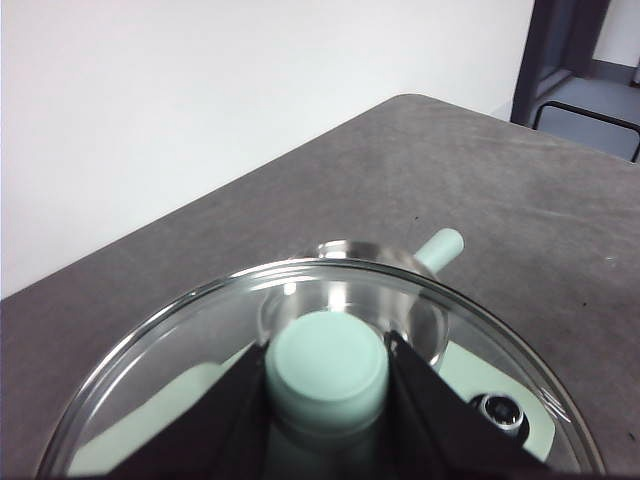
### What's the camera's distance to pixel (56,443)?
From the lens, pixel (56,443) is about 13.4 cm away.

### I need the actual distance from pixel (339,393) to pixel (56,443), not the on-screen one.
The actual distance between pixel (339,393) and pixel (56,443) is close to 9.3 cm.

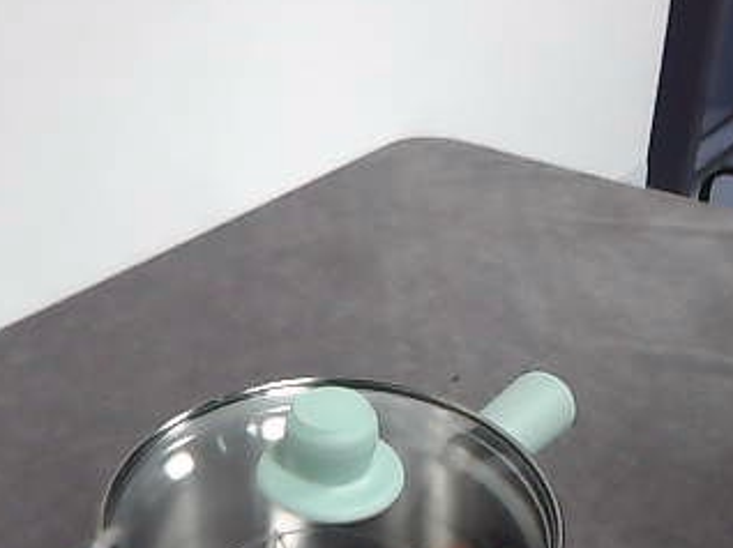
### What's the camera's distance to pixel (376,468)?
From the lens, pixel (376,468) is about 34.9 cm away.

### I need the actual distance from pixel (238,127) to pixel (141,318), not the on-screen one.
The actual distance between pixel (238,127) and pixel (141,318) is close to 21.1 cm.

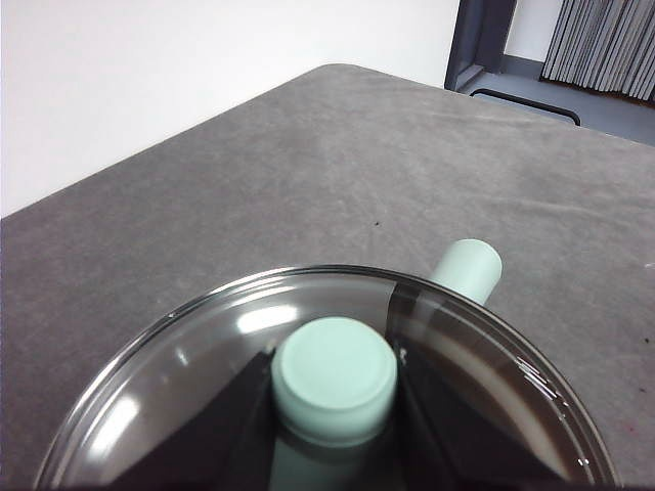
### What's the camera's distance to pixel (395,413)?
From the lens, pixel (395,413) is about 10.1 cm away.

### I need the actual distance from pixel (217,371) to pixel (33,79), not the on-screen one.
The actual distance between pixel (217,371) and pixel (33,79) is close to 39.1 cm.

